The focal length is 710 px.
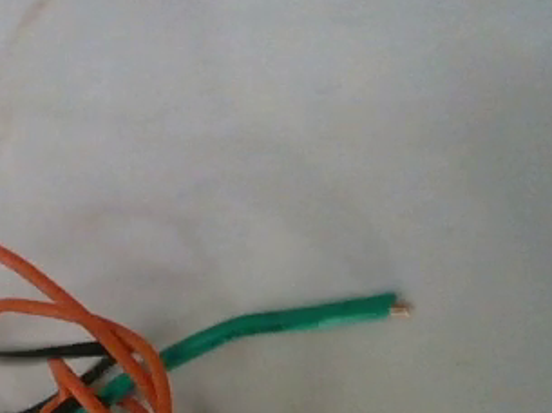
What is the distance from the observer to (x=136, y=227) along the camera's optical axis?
0.099 m

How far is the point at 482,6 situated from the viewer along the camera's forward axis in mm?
83

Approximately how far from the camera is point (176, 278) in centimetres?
9.8

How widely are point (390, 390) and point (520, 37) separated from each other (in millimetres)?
43

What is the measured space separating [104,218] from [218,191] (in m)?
0.019

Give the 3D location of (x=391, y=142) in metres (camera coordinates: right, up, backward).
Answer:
(0.013, 0.007, -0.087)

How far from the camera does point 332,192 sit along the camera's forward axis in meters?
0.090

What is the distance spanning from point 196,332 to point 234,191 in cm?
2.0

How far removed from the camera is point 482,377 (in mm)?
85

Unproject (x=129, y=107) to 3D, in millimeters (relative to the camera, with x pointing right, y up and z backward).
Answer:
(-21, 14, -99)

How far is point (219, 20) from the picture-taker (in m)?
0.093

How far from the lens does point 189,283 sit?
9.7 centimetres

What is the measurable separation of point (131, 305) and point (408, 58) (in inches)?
1.94

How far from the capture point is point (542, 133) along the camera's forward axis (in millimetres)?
82
